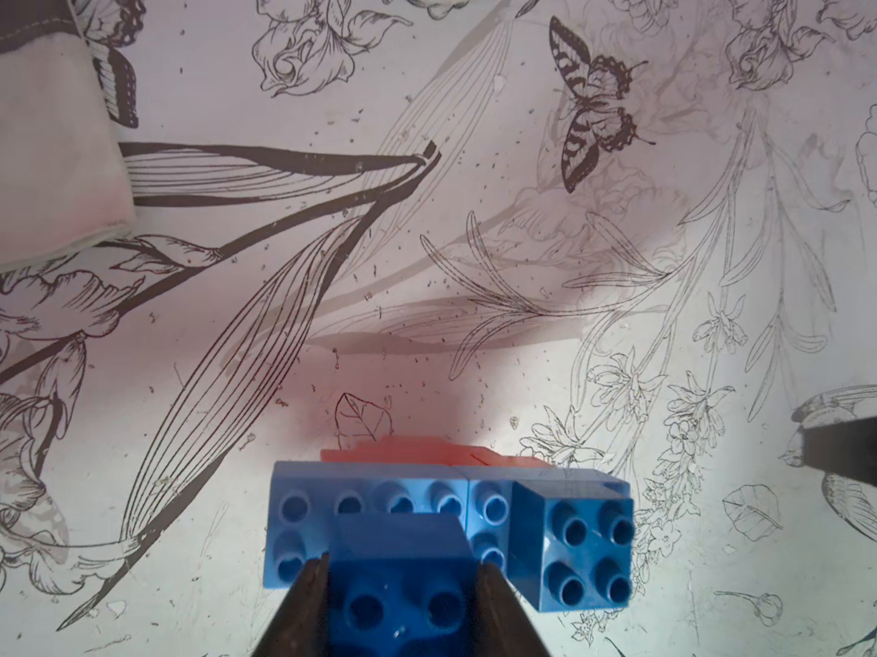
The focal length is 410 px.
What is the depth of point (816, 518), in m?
0.267
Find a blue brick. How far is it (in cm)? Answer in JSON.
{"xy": [572, 516], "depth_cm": 11.8}
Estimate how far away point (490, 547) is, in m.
0.132
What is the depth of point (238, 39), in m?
0.195
